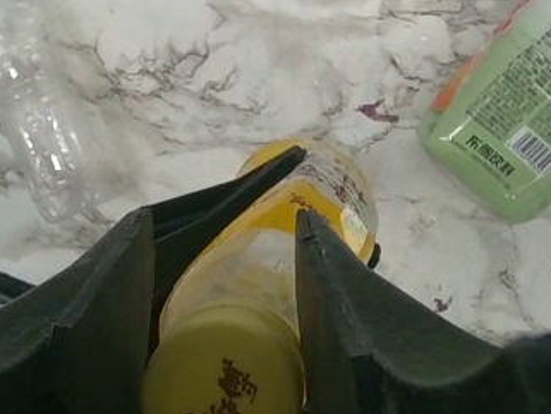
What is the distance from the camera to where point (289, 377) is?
0.123m

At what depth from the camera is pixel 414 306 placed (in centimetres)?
9.4

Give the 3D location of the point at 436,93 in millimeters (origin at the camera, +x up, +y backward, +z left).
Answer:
(71, -421, -101)

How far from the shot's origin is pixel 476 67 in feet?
1.134

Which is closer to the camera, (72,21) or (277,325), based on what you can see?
(277,325)

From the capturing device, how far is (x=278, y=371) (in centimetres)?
12.2

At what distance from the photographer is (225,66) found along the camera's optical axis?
18.42 inches

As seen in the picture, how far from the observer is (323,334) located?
0.094 meters

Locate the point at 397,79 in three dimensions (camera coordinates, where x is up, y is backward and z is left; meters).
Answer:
(0.081, -0.428, -0.078)

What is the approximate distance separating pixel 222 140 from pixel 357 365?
420mm

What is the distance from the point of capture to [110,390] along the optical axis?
0.107 meters

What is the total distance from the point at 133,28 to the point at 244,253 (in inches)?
14.73

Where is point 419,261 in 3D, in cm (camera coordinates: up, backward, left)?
(-3.5, -45.2, -9.4)

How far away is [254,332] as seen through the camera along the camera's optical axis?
123mm

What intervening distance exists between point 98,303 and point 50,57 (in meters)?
0.466

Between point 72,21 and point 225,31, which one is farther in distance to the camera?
point 72,21

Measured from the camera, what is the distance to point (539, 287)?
0.428 m

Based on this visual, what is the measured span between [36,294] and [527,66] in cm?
29.1

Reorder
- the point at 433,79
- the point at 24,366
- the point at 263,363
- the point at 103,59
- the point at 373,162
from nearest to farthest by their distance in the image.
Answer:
the point at 24,366, the point at 263,363, the point at 433,79, the point at 373,162, the point at 103,59

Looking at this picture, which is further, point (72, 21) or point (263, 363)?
point (72, 21)

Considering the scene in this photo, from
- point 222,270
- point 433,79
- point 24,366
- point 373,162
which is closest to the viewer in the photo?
point 24,366

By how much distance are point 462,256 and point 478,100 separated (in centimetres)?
13.4

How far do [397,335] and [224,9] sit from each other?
0.408 metres
